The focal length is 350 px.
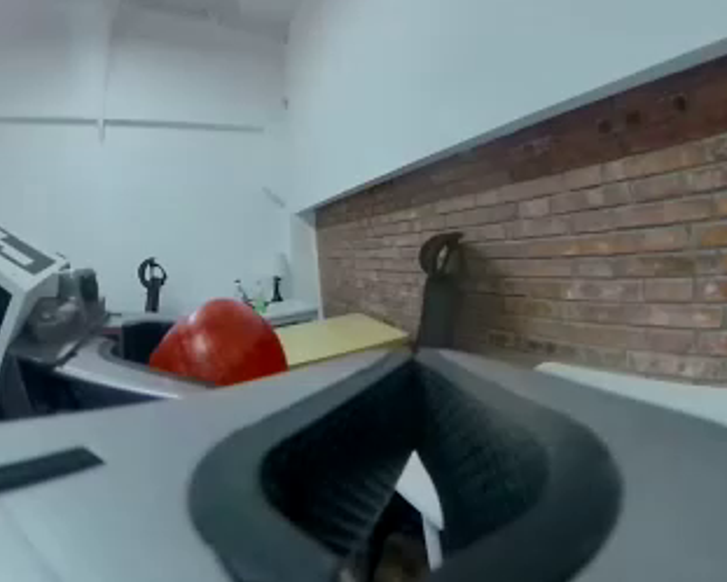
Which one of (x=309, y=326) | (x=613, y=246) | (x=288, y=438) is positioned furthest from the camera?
(x=309, y=326)

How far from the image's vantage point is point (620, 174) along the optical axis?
0.642m

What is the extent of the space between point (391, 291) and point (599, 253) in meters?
1.063

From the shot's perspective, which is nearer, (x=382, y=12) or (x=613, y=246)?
(x=613, y=246)

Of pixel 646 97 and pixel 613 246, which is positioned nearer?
pixel 646 97

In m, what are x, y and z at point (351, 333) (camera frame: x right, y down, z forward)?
(-0.055, 0.194, 1.693)

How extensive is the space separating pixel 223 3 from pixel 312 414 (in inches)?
122.90

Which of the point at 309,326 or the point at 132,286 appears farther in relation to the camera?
the point at 132,286

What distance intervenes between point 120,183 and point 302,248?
131.5cm

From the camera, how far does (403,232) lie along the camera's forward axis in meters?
1.534

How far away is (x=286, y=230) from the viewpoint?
2.591m

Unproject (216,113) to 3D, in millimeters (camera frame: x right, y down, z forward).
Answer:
(-1112, -1203, 2294)

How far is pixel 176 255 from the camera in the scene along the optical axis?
7.482 ft

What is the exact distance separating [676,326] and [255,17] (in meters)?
3.198

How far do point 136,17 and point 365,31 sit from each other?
2.018 metres

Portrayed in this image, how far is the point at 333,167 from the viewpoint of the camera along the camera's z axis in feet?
5.891

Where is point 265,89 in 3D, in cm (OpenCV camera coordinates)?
(-81.8, -148.8, 242.8)

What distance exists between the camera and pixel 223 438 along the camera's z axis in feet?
0.220

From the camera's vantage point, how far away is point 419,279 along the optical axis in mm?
1473

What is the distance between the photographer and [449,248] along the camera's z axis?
43.45 inches

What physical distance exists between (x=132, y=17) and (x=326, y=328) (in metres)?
2.615

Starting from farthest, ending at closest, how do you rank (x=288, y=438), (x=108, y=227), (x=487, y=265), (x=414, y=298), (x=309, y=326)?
(x=108, y=227) → (x=309, y=326) → (x=414, y=298) → (x=487, y=265) → (x=288, y=438)

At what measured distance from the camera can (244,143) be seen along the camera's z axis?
2.404 meters
